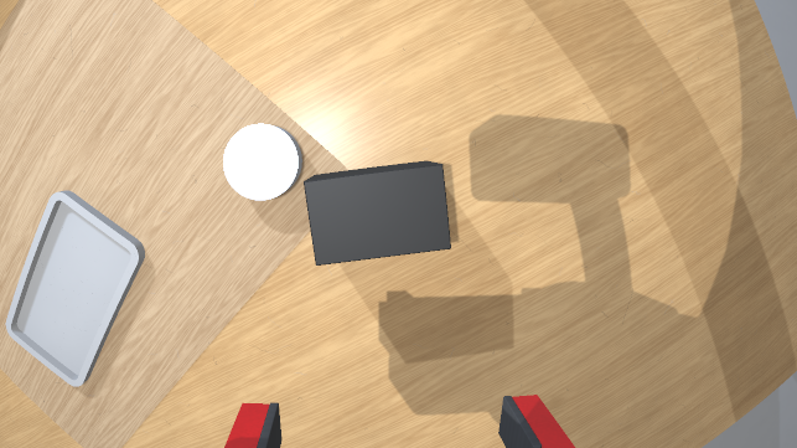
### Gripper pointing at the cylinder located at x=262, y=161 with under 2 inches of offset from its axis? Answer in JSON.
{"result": false}

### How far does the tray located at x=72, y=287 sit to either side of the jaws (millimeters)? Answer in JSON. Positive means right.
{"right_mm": -272}

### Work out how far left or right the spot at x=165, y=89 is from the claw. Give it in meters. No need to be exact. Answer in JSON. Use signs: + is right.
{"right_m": -0.16}

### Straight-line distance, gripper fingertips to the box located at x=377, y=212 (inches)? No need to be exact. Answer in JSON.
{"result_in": 8}

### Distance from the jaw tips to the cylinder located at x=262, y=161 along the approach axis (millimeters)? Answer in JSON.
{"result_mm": 255}

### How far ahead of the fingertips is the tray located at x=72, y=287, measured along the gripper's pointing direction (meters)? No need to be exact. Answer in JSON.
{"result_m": 0.28}

